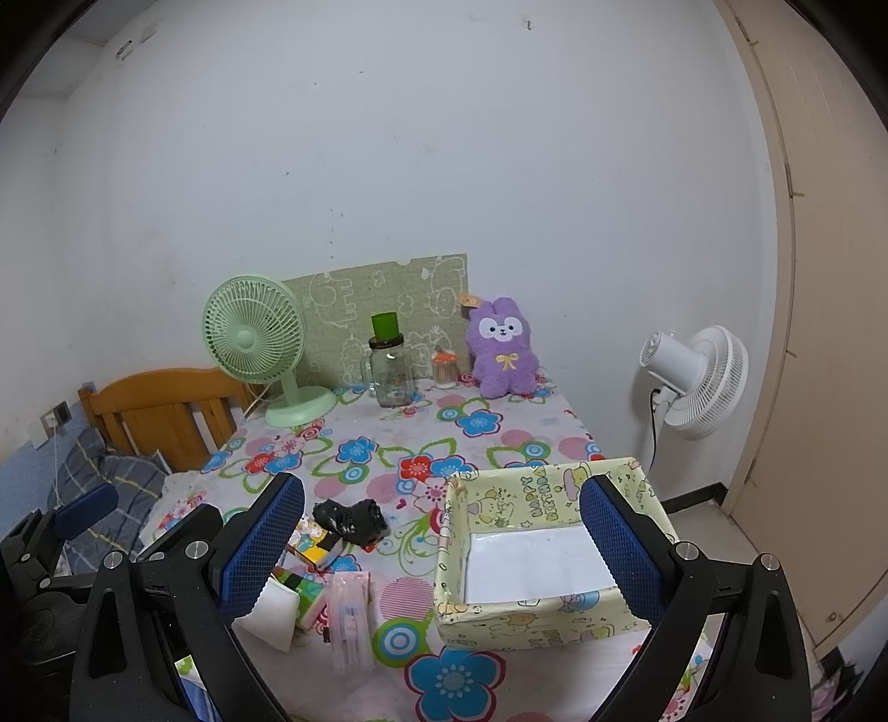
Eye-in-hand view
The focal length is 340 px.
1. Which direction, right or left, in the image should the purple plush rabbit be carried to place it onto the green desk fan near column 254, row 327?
left
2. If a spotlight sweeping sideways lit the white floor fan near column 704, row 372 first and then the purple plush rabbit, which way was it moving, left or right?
left
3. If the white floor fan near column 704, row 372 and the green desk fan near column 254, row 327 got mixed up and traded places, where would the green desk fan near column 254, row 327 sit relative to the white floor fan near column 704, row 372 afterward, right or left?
right
